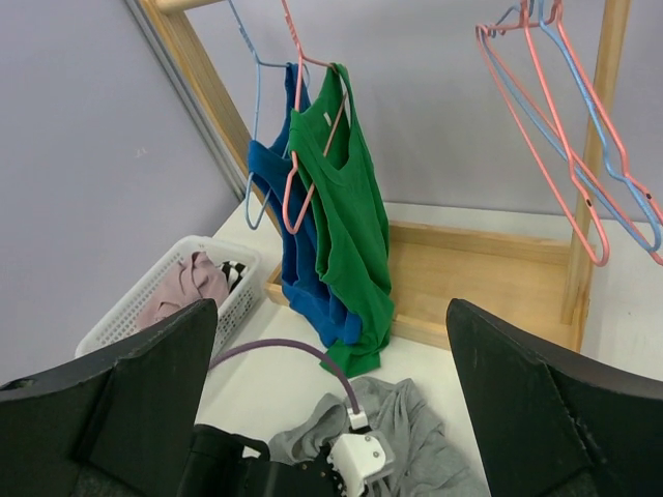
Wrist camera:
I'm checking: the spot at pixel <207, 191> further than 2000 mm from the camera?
No.

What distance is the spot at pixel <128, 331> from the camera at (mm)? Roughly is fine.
862

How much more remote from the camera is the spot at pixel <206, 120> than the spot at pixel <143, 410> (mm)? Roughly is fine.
970

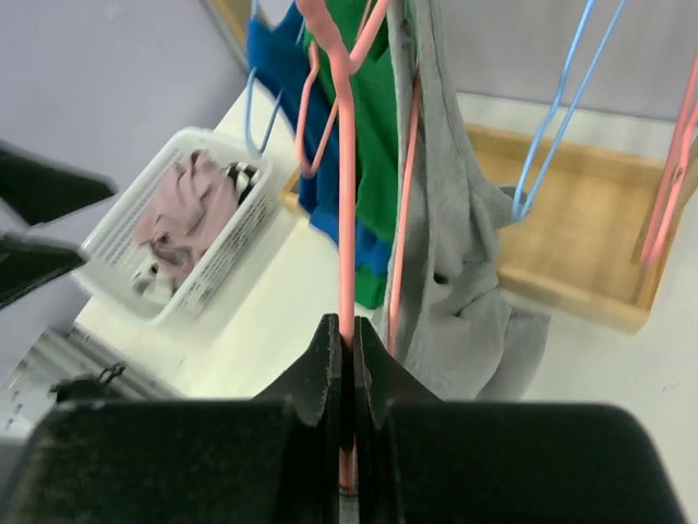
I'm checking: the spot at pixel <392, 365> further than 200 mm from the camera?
No.

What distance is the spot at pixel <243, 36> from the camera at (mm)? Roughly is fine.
967

